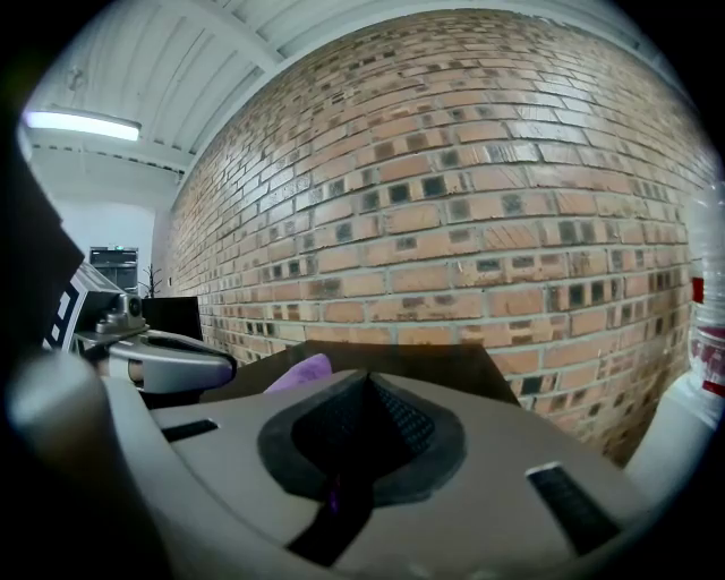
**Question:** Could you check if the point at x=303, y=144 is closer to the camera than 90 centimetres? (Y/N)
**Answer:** Y.

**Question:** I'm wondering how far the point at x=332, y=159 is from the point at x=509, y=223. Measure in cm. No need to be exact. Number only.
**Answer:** 45

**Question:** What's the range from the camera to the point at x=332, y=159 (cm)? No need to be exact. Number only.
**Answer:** 40

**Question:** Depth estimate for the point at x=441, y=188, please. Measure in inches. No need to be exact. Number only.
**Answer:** 12

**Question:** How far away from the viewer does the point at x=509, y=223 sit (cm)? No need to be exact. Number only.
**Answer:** 25

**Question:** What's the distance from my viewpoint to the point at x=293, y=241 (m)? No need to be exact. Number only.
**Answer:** 0.45

